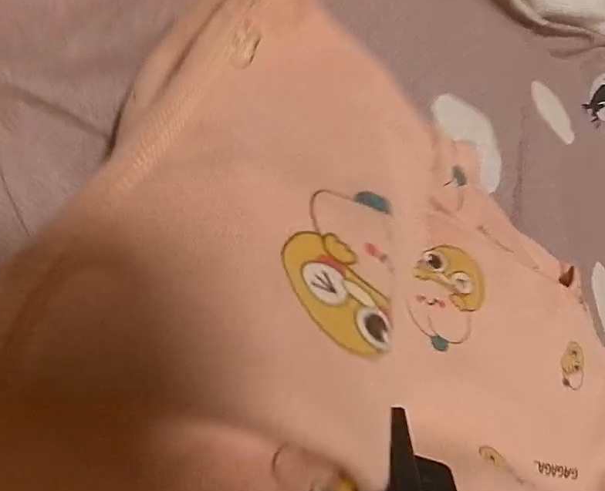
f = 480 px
camera-to-spot at pixel (228, 466) distance (centimeters) = 9.6
the small peach garment at (220, 232) distance from viewpoint (centimeters) = 12.0
the spot at pixel (502, 117) depth (from camera) (centimeters) = 31.6
the spot at pixel (65, 181) depth (from camera) (centimeters) = 12.6
